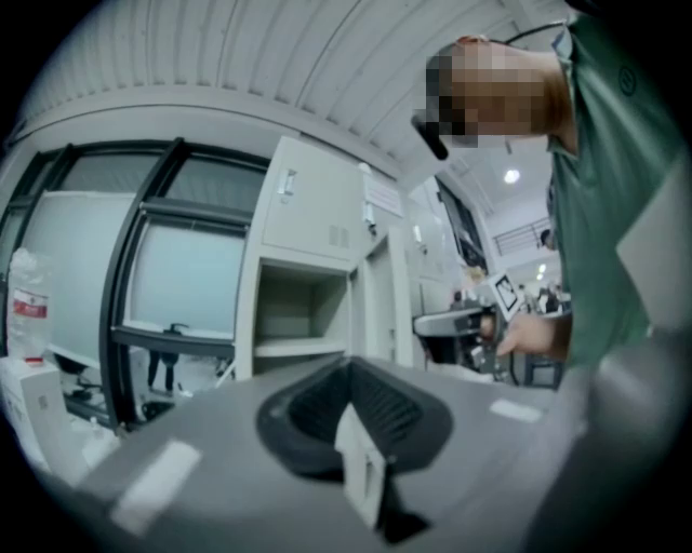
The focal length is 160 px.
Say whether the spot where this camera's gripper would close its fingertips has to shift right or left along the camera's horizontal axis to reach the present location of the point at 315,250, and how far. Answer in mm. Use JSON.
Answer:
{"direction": "left", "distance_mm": 95}

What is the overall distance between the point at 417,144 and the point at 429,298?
1674 mm

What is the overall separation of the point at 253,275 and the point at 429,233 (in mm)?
818

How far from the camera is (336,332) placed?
1.663 ft

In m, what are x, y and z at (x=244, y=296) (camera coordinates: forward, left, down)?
(0.307, 0.215, 0.040)

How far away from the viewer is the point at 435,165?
4.334 ft

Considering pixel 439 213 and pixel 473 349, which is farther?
pixel 439 213

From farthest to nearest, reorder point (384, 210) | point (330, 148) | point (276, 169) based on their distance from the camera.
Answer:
1. point (330, 148)
2. point (384, 210)
3. point (276, 169)

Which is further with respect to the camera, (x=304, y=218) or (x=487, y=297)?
(x=304, y=218)

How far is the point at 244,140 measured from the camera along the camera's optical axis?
98.6cm

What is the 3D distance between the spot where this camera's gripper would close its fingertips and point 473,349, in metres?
0.217

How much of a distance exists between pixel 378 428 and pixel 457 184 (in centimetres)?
563.2

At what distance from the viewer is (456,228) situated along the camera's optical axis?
122.86 inches

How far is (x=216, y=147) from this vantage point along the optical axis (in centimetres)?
95.5

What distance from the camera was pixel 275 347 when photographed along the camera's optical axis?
12.65 inches

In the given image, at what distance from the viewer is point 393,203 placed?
0.670 m

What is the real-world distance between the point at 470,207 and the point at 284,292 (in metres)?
6.507

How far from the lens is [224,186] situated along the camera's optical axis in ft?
3.431

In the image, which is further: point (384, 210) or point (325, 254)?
point (384, 210)

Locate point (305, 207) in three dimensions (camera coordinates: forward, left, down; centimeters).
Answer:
(43.3, 12.1, -19.7)

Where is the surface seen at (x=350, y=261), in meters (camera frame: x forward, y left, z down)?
(0.470, -0.007, -0.045)

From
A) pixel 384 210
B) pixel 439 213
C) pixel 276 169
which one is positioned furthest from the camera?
pixel 439 213

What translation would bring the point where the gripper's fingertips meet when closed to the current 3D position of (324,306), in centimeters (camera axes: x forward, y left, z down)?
(52.3, 10.0, 6.0)

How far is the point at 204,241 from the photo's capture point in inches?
33.89

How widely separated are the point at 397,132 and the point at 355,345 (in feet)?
6.108

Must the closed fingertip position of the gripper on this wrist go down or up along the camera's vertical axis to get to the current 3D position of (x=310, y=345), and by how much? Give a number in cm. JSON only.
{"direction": "down", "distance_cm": 10.3}

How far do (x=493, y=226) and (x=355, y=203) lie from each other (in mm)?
7015
